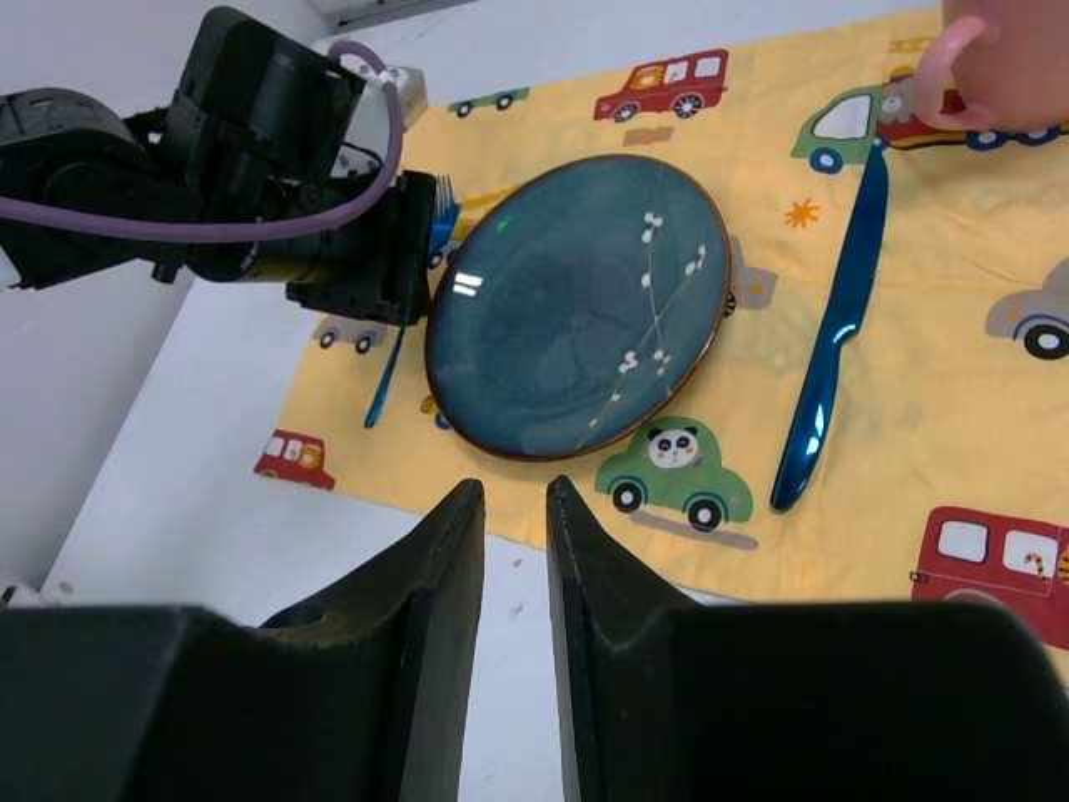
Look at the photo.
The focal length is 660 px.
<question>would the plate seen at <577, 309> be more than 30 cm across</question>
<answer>no</answer>
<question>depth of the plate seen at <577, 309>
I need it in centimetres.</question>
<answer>Its depth is about 42.8 cm.</answer>
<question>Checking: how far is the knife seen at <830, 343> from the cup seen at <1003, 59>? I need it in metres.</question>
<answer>0.141 m</answer>
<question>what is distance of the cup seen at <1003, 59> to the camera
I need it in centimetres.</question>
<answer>Roughly 28.7 cm from the viewpoint.</answer>
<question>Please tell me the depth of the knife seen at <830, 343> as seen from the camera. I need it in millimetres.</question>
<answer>Estimated at 341 mm.</answer>
